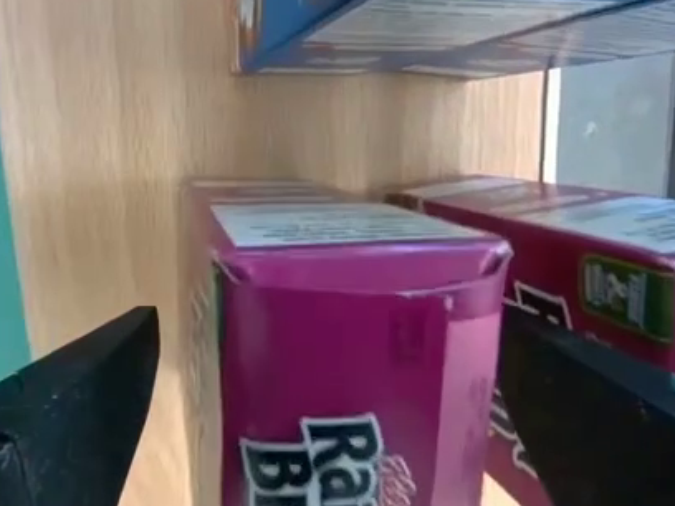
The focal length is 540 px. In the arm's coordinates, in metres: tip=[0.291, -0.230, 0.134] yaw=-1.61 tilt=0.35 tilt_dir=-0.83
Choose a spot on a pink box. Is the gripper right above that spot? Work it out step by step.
Pink box: pixel (349, 361)
Where the gripper would land: (338, 337)
Gap right in the picture ≈ -0.010 m (measured in the arm's xy plane; from this camera angle, the point appears right of the landing spot)
Gap up in the picture ≈ 0.007 m (measured in the arm's xy plane; from this camera angle, the point appears below the landing spot)
Picture right, in the arm's axes = (cos(yaw), sin(yaw)) = (cos(-1.61), sin(-1.61)) = (-0.039, -0.999)
Picture up, in the arm's axes = (-sin(yaw), cos(yaw)) = (0.999, -0.039)
Move = gap right × picture right + gap up × picture up = -0.010 × (-0.039, -0.999) + 0.007 × (0.999, -0.039) = (0.007, 0.010) m
New position = tip + move = (0.291, -0.230) + (0.007, 0.010) = (0.298, -0.220) m
Distance to move = √(0.007² + 0.010²) = 0.012 m
Lined up (within 0.02 m)? 0.012 < 0.02, so yes
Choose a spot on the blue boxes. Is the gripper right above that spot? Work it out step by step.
Blue boxes: pixel (487, 9)
Where the gripper would land: (338, 337)
Gap right in the picture ≈ 0.015 m
Gap up in the picture ≈ 0.058 m
Picture right, in the arm's axes = (cos(yaw), sin(yaw)) = (cos(-1.61), sin(-1.61)) = (-0.039, -0.999)
Picture up, in the arm's axes = (-sin(yaw), cos(yaw)) = (0.999, -0.039)
Move = gap right × picture right + gap up × picture up = 0.015 × (-0.039, -0.999) + 0.058 × (0.999, -0.039) = (0.057, -0.017) m
New position = tip + move = (0.291, -0.230) + (0.057, -0.017) = (0.348, -0.247) m
Distance to move = √(0.057² + (-0.017)²) = 0.059 m
Lined up (within 0.02 m)? 0.059 ≥ 0.02, so no
